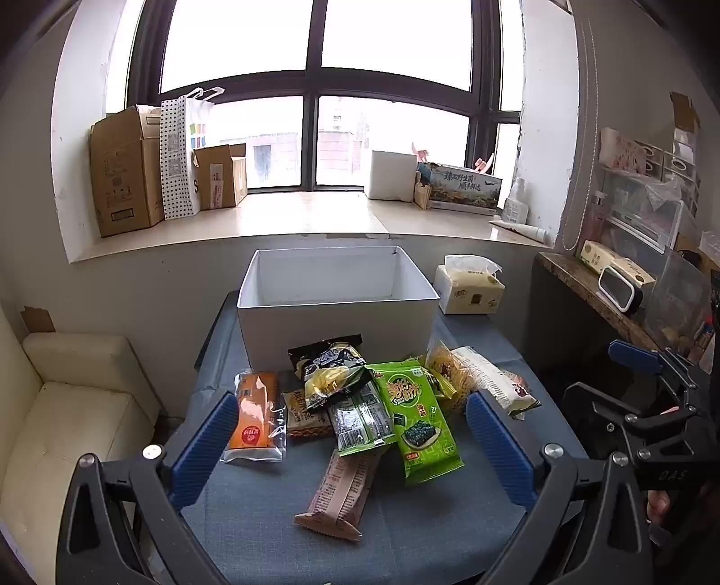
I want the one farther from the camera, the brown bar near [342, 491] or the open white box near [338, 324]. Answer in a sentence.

My answer is the open white box.

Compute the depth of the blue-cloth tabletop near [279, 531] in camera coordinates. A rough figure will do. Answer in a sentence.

It's roughly 215mm from the lens.

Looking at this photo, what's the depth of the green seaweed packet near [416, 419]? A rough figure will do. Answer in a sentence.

The green seaweed packet near [416, 419] sits about 284mm away.

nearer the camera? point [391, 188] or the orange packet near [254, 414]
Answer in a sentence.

Pretty sure it's the orange packet near [254, 414].

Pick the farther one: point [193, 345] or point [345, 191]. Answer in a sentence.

My answer is point [345, 191].

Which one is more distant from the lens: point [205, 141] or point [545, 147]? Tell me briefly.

Probably point [205, 141].

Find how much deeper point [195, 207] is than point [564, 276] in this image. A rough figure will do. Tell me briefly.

Something like 151mm.

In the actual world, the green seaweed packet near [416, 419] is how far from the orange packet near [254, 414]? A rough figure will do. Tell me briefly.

Roughly 202mm in a straight line.

